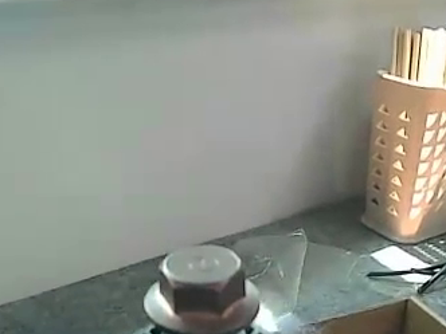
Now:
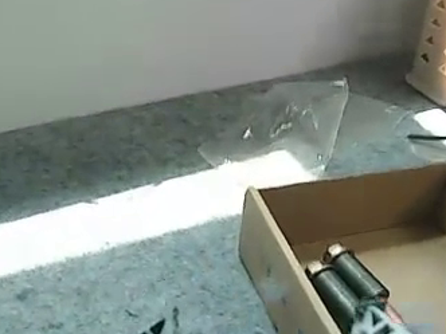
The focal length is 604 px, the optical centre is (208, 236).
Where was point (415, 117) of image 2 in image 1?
[373, 255]
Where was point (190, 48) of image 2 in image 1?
[160, 215]
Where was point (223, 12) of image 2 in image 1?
[187, 182]
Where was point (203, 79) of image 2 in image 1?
[175, 240]
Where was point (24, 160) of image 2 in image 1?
out of view
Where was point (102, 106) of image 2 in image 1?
[83, 275]
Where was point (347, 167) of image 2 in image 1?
[313, 308]
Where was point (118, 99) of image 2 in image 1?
[97, 267]
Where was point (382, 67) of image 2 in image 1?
[338, 212]
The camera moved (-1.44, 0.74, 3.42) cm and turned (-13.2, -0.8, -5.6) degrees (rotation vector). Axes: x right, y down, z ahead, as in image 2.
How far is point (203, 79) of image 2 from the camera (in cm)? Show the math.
Same point in image 1: (175, 240)
Lens distortion: small
Without the rotation = (175, 240) rotated by (13.2, 0.8, 5.6) degrees = (189, 96)
Disparity in y = 96 - 79 = 17 px
Pixels from centre = 96 - 236 = -140 px
Depth = (focal length × move down - pixels from centre × move ahead) / disparity = (604 × 0.74 - (-140) × 3.42) / 17 = (446.96 - (-478.8)) / 17 = 925.76 / 17 = 54.5 cm
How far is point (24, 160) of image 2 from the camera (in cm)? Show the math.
Same point in image 1: out of view, so can't triangulate
Depth by eye ≈ 45.4 cm
